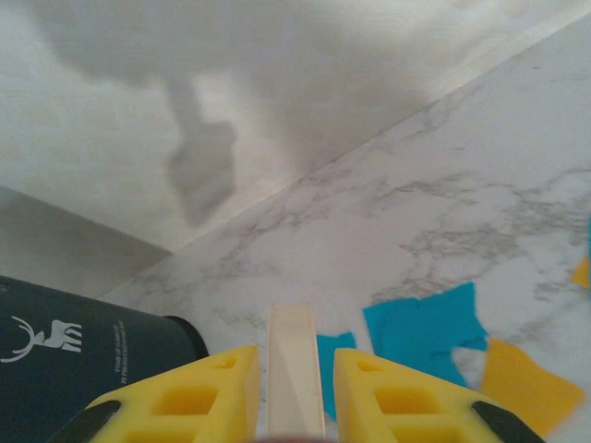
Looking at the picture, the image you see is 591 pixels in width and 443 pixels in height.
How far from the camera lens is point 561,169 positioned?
9.94 inches

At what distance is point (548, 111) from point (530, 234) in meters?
0.103

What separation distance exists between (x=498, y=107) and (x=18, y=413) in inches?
16.63

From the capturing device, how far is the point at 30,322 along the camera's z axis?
0.271 metres

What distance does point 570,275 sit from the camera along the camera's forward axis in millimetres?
224

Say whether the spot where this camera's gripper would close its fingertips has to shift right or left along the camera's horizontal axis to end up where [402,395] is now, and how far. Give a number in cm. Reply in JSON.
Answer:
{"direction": "right", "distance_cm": 2.0}

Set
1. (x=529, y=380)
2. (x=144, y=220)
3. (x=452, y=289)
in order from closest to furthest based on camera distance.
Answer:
(x=529, y=380) → (x=452, y=289) → (x=144, y=220)

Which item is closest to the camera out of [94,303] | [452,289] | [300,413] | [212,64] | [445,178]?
[300,413]

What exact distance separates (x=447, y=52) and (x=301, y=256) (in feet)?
0.736

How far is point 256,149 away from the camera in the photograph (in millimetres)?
370

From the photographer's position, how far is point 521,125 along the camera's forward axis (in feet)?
0.929

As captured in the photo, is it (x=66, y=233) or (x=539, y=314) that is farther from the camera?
(x=66, y=233)

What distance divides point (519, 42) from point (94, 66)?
0.344 meters

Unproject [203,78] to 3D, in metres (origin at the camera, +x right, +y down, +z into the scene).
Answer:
(-0.074, -0.118, 0.294)

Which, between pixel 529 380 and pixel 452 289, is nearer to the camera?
pixel 529 380

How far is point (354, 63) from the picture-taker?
0.300 metres

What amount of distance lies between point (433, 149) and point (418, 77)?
6.6 centimetres

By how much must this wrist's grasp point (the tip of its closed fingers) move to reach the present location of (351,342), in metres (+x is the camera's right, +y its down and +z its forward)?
(0.045, 0.060, 0.203)

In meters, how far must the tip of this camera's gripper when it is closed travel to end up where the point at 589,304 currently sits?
0.211

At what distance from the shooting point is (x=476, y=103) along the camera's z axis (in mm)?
316

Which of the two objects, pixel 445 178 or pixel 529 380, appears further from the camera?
pixel 445 178

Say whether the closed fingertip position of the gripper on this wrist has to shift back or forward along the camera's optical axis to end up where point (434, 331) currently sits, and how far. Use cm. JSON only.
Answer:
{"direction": "forward", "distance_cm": 16.6}

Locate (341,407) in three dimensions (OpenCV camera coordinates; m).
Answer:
(0.011, 0.042, 0.083)

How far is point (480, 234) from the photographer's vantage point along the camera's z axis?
268 millimetres

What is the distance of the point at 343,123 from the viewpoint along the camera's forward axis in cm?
35.5

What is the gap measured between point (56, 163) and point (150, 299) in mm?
230

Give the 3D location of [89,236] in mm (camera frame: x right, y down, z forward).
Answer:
(-263, 16, 460)
